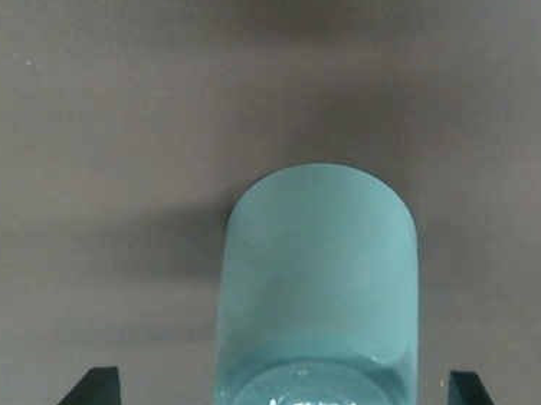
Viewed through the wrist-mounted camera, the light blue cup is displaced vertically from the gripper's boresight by 22 mm up.
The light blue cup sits 140 mm from the camera.
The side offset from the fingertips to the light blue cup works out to 8 mm right.
